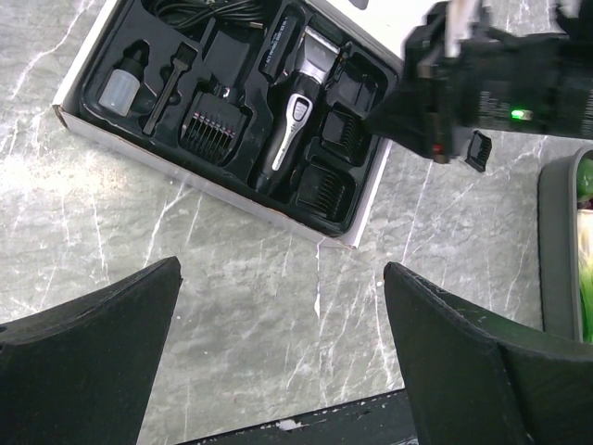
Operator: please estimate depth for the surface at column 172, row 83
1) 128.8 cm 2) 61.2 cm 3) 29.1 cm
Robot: 3) 29.1 cm
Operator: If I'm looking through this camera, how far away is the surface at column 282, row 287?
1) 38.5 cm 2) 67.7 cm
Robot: 1) 38.5 cm
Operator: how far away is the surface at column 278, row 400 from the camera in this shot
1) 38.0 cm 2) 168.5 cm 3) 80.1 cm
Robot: 1) 38.0 cm
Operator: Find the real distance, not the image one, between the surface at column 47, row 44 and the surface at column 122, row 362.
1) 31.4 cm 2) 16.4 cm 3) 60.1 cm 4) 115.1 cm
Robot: 1) 31.4 cm
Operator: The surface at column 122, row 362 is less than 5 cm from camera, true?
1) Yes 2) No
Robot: 2) No
